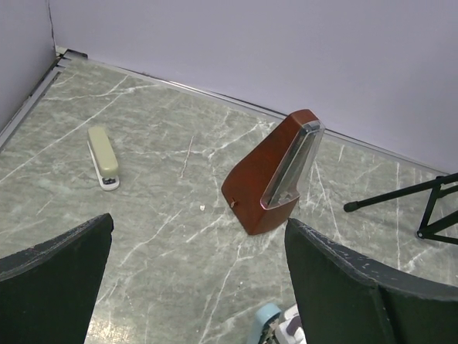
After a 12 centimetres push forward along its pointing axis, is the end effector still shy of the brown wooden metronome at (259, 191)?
yes
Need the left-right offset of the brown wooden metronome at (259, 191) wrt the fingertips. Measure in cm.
right: 7.8 centimetres
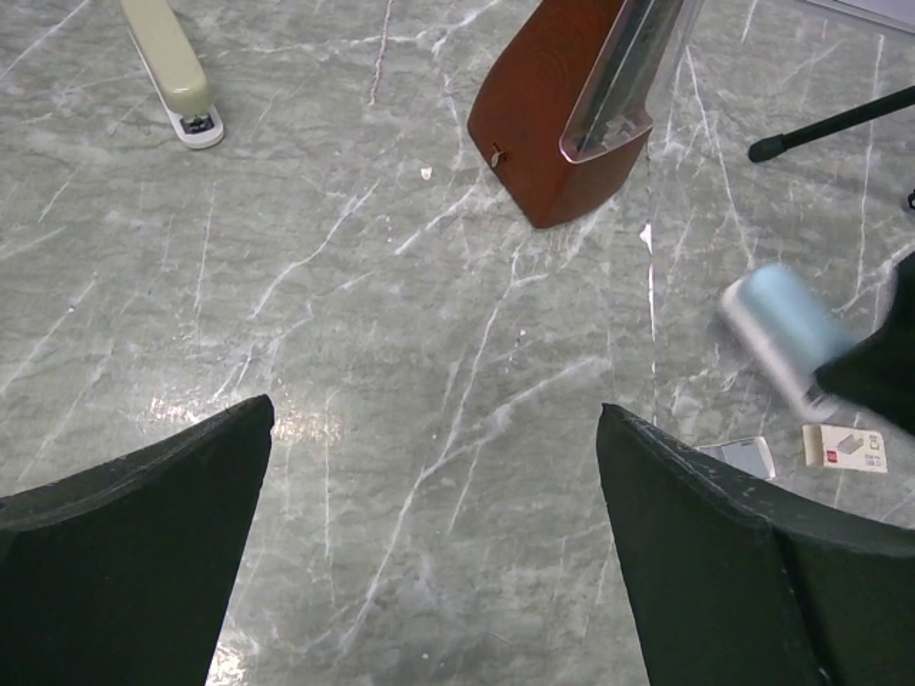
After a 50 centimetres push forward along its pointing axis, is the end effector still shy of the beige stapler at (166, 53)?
no
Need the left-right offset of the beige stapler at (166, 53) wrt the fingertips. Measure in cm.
left: 17.2 centimetres
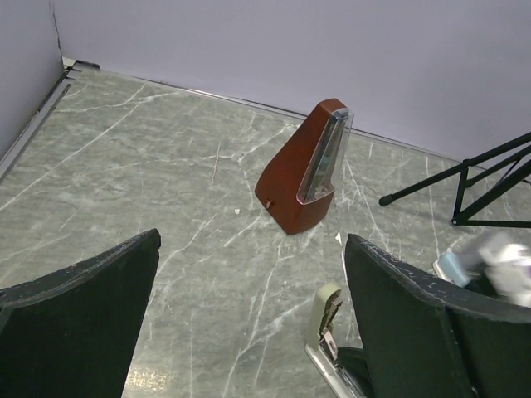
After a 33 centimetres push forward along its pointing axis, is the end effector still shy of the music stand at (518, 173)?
no
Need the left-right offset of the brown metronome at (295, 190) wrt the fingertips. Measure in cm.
right: 4.9 centimetres
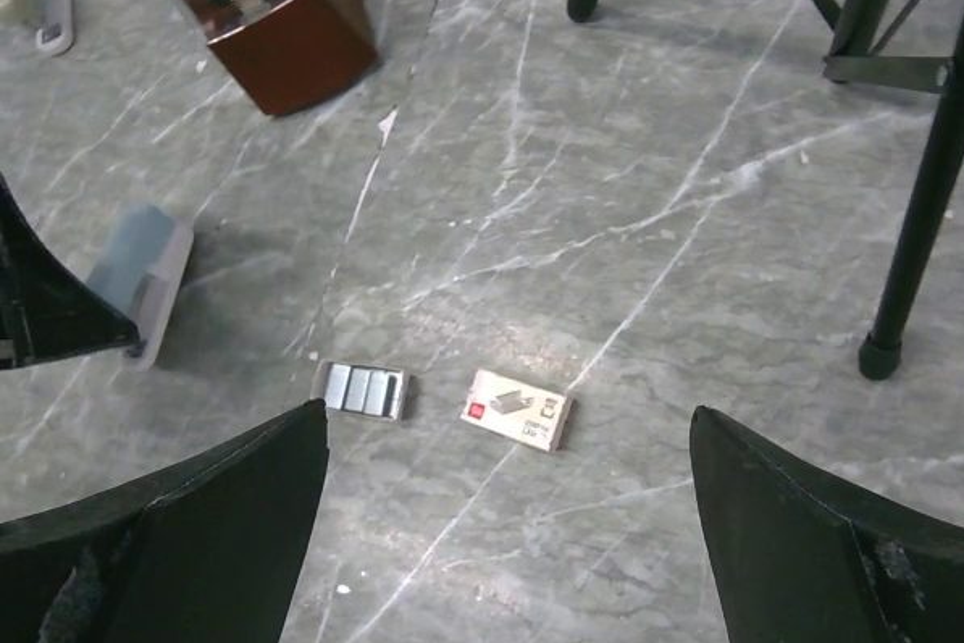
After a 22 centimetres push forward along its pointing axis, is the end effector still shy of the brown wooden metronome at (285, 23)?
yes
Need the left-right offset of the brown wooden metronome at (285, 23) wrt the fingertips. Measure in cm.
left: 14.6 centimetres
